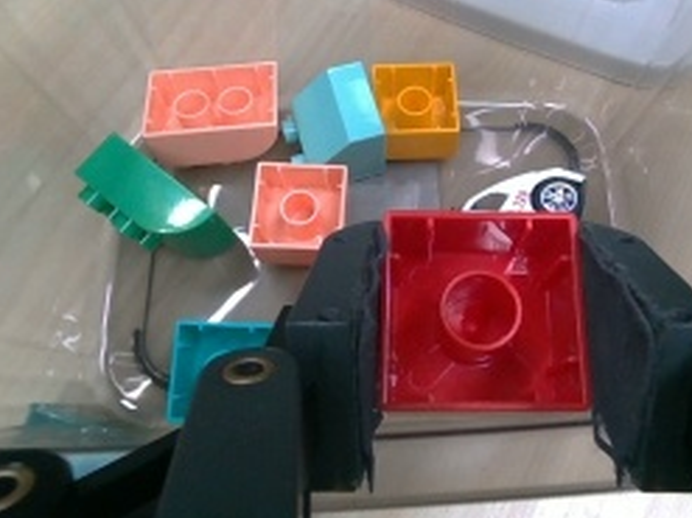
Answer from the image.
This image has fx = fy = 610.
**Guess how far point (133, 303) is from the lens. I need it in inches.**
9.3 inches.

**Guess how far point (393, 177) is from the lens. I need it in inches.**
9.5 inches.

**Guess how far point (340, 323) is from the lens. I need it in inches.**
3.1 inches.

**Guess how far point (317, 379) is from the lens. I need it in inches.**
3.1 inches.

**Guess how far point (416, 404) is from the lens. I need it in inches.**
3.8 inches.

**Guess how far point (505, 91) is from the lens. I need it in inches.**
10.0 inches.

